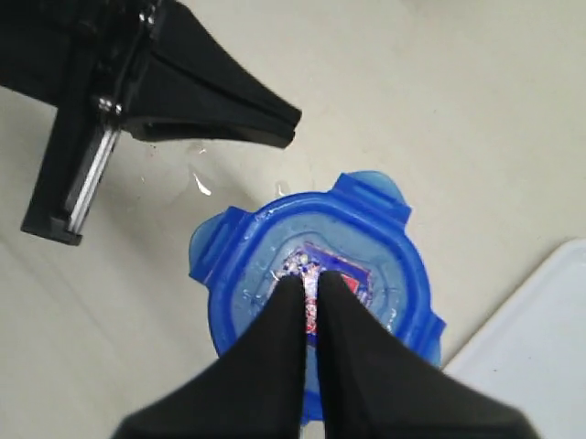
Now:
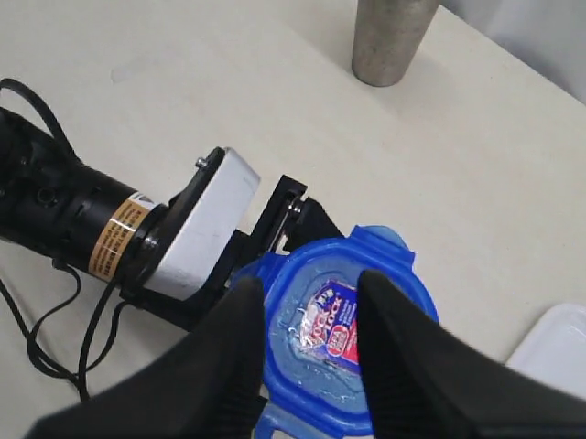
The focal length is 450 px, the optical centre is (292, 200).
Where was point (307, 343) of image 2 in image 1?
hidden
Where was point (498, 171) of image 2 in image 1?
[525, 85]
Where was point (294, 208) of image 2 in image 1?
moved
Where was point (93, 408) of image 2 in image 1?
on the gripper
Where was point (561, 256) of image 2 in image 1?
[583, 186]
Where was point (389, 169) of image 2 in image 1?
[398, 82]
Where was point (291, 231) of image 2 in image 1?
moved
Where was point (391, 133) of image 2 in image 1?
[404, 37]
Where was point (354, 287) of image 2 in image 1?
[334, 252]
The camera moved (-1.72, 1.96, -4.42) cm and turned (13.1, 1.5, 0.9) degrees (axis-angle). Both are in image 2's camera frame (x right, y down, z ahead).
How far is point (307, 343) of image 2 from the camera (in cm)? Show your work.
In image 1: hidden, so can't triangulate
Depth by eye ≈ 20.2 cm
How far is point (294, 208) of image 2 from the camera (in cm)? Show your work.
In image 1: it moved, so can't triangulate
Depth by eye ≈ 25.9 cm
